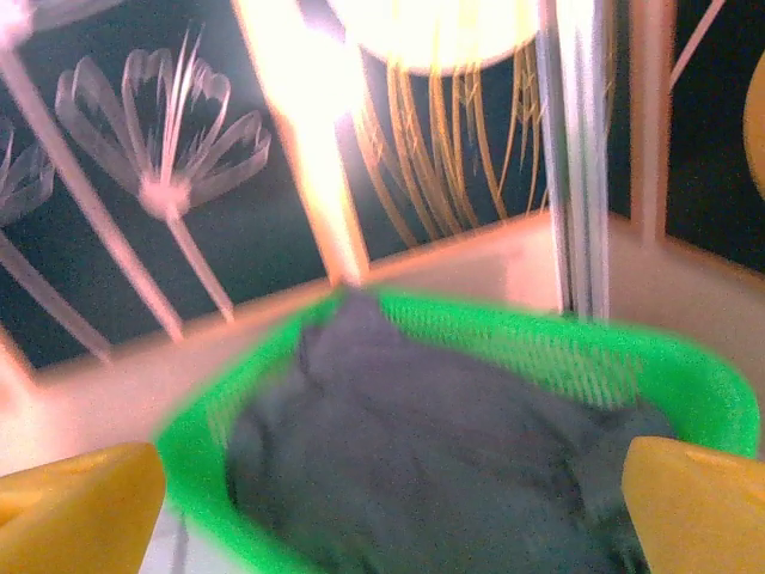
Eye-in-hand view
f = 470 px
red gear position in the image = Red gear not found
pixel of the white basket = White basket not visible
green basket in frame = Yep
